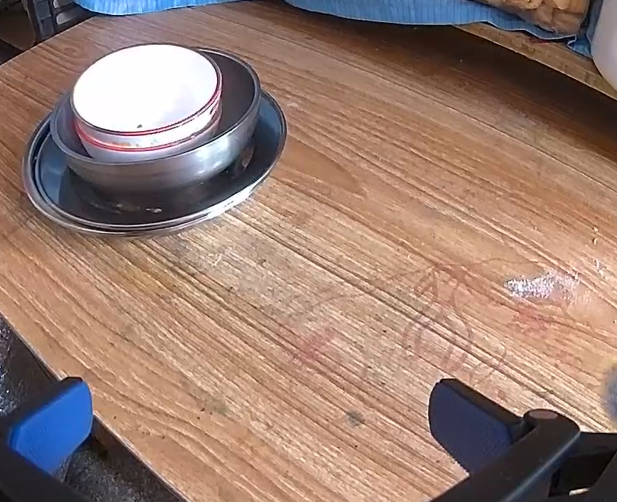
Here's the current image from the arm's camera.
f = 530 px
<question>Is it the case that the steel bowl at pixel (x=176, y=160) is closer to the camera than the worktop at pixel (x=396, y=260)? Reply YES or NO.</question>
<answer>YES</answer>
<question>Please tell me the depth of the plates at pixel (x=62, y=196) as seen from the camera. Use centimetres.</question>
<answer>Approx. 27.8 centimetres</answer>
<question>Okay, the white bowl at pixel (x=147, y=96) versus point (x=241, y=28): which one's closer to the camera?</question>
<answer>The white bowl at pixel (x=147, y=96)</answer>
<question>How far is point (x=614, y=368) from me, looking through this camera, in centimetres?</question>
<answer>Approx. 25.0 centimetres</answer>
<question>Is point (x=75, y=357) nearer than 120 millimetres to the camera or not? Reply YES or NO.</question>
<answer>NO</answer>
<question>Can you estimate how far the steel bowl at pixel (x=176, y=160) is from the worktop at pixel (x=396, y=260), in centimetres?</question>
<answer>Approx. 13.1 centimetres</answer>
